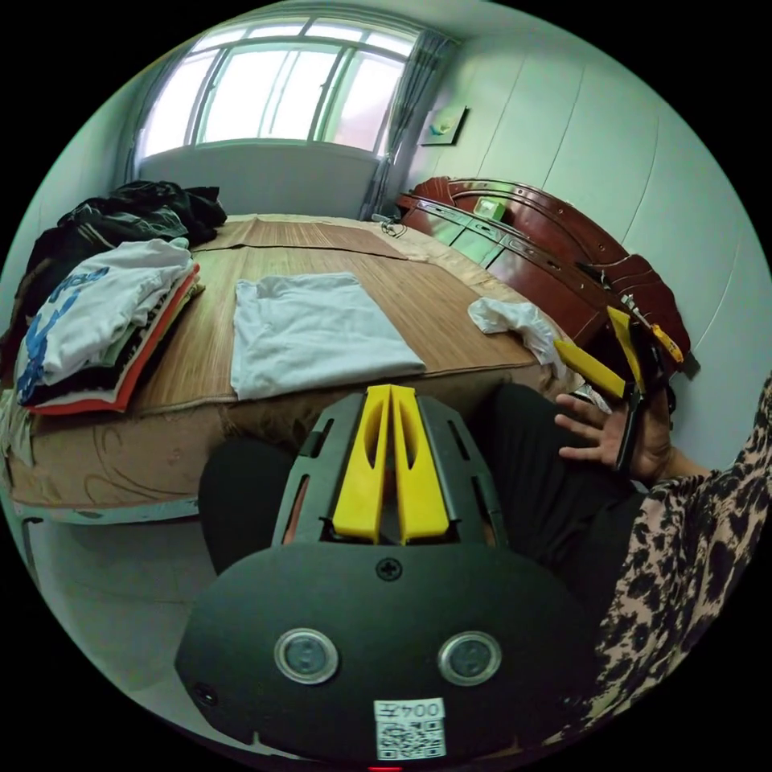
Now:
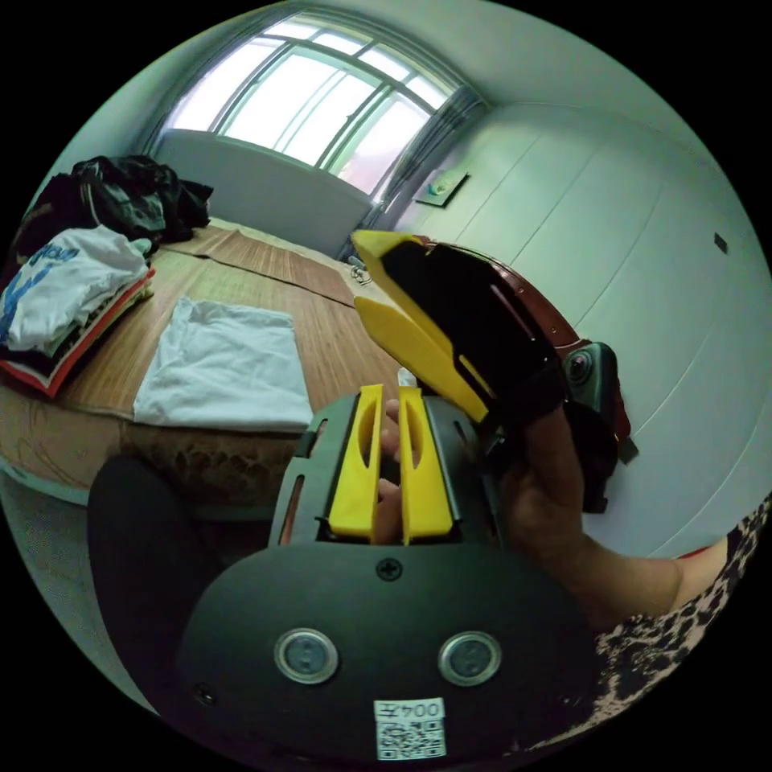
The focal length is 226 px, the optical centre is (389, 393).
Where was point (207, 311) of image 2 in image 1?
[273, 285]
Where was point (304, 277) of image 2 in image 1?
[342, 241]
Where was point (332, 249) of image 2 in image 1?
[352, 212]
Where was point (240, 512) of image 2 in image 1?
hidden
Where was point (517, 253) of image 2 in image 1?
[546, 175]
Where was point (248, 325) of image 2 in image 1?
[317, 289]
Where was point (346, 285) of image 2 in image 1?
[383, 240]
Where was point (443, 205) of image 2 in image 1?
[452, 142]
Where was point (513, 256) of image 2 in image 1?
[543, 178]
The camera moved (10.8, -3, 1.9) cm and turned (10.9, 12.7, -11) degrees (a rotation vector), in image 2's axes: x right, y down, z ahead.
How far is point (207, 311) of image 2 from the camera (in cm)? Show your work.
Match in image 1: (273, 285)
Lens distortion: too large to triangulate
Estimated depth ≈ 42.1 cm
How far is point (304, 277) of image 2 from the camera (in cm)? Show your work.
Match in image 1: (342, 241)
Lens distortion: too large to triangulate
Estimated depth ≈ 101.5 cm
